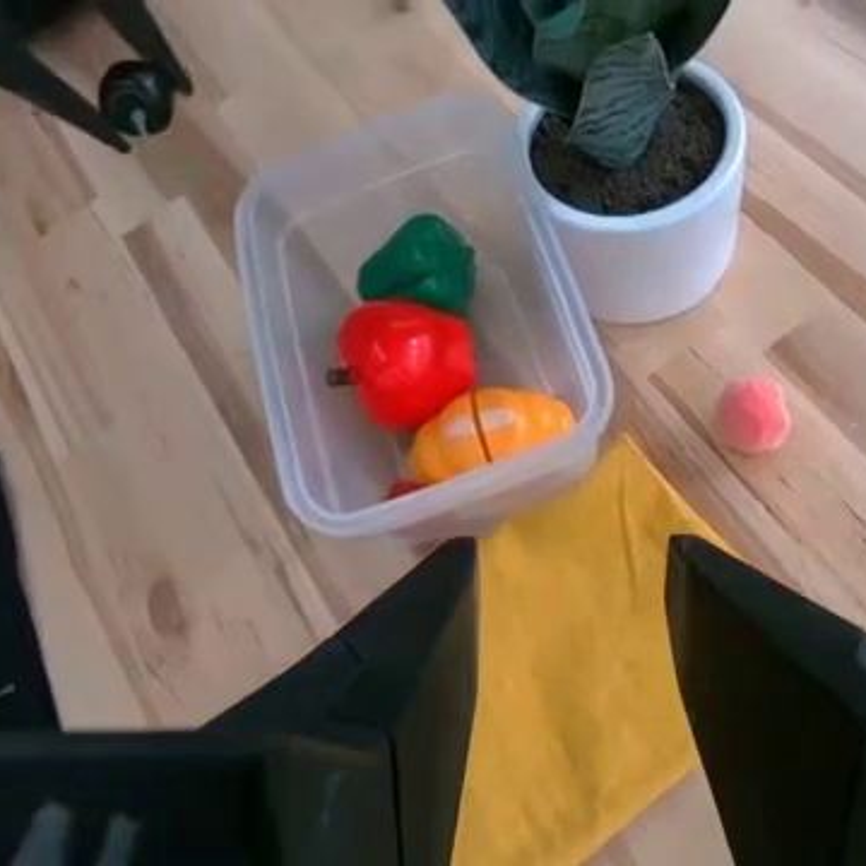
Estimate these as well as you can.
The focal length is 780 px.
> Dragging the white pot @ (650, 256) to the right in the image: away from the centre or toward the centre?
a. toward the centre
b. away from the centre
b
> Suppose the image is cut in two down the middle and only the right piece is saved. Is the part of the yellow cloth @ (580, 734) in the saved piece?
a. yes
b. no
a
